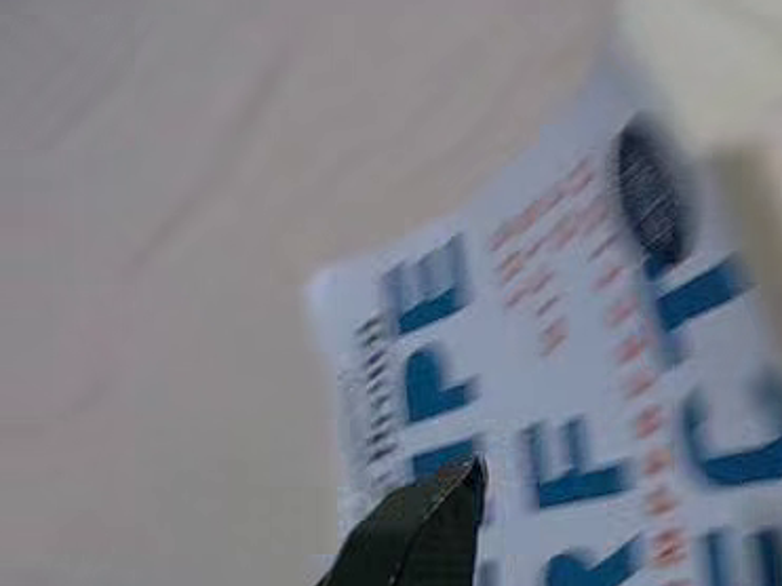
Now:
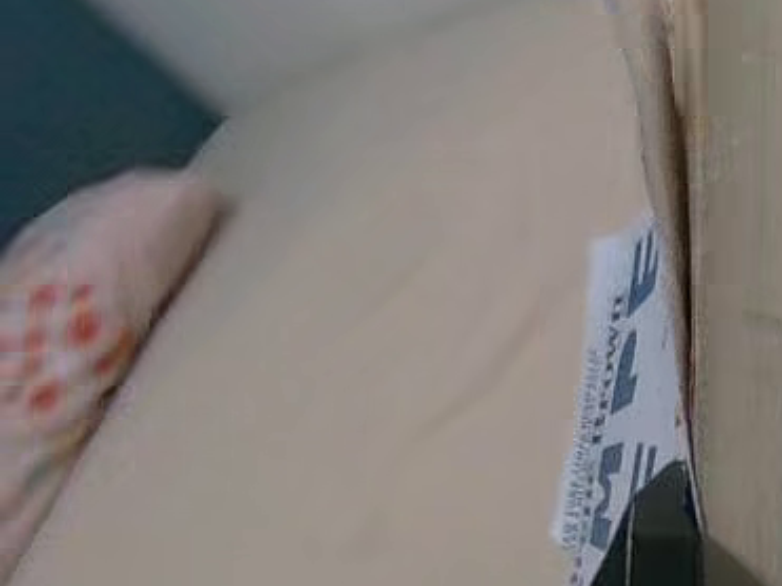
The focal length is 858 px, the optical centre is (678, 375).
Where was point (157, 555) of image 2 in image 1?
out of view
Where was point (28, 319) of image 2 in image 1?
out of view
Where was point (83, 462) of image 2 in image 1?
out of view
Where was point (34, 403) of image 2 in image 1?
out of view
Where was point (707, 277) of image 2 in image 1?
moved
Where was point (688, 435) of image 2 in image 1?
moved
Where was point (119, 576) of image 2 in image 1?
out of view
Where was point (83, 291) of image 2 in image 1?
out of view
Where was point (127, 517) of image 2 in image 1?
out of view
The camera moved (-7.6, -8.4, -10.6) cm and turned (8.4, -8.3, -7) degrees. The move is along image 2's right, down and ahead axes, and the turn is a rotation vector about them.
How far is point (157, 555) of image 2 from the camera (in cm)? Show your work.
Match in image 1: out of view, so can't triangulate
Depth ≈ 83.5 cm
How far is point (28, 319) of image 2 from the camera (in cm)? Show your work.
Match in image 1: out of view, so can't triangulate
Depth ≈ 104.9 cm
